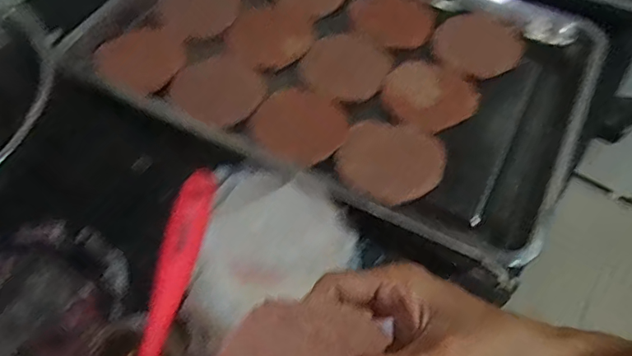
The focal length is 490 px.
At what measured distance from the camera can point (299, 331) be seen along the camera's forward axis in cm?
22.9

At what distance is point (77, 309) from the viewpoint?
0.44 m

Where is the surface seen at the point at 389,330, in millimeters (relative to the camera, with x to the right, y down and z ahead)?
(37, 77, 249)

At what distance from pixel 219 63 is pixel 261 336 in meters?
0.48

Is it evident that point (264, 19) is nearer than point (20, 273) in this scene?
No

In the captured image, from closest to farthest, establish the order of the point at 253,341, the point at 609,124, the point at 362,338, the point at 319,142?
the point at 253,341 < the point at 362,338 < the point at 319,142 < the point at 609,124

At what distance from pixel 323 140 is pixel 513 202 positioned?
218mm

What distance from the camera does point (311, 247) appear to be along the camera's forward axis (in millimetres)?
495

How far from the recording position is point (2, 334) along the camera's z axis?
0.43 meters

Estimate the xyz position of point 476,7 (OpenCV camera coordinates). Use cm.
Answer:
(21.3, -22.6, 65.4)

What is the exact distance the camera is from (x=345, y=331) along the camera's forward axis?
0.24 metres

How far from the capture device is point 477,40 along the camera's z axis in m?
0.63

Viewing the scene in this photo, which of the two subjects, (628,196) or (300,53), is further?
(628,196)

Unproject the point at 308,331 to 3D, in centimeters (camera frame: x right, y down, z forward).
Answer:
(-0.4, 7.2, 23.1)

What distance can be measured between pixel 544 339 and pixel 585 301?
5.938 ft

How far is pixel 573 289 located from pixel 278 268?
5.429ft

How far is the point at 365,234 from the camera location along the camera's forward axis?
1.648 feet

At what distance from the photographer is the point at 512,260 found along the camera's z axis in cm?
44.0

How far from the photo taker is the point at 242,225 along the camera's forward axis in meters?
0.49

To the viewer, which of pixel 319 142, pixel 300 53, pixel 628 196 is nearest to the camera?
pixel 319 142

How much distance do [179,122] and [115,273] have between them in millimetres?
166

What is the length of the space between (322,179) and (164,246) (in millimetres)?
214
